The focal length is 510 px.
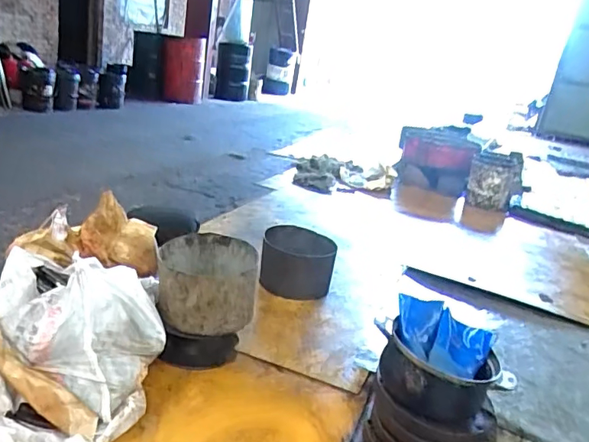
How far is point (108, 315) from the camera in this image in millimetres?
1176

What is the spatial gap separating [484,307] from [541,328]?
0.653 ft

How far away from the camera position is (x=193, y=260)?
1.483 meters

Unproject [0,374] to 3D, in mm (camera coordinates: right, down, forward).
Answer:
(-627, 327, 1061)

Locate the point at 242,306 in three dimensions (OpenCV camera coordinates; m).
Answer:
(-0.138, 0.225, 1.351)

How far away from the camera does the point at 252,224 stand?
2.496 metres

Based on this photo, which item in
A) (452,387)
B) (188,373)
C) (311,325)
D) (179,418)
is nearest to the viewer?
(452,387)

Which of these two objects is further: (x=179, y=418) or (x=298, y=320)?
(x=298, y=320)

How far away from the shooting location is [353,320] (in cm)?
177.9

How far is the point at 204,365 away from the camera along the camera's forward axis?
143.3 centimetres

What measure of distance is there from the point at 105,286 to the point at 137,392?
0.856 feet

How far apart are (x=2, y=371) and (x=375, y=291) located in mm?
1276

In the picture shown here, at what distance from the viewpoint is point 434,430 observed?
1049 millimetres

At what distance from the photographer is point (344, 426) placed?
1243mm

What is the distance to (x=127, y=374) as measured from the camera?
1.191m

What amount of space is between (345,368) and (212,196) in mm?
1363

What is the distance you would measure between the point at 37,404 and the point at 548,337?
5.298ft

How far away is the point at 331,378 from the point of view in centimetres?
144.6

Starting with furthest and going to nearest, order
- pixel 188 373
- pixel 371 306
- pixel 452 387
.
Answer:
pixel 371 306, pixel 188 373, pixel 452 387

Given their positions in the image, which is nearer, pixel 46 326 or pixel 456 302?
pixel 46 326

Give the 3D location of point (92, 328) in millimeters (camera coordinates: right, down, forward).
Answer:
(-464, 246, 1153)

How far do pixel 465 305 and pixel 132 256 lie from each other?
1.254 meters

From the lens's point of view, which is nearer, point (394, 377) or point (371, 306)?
point (394, 377)
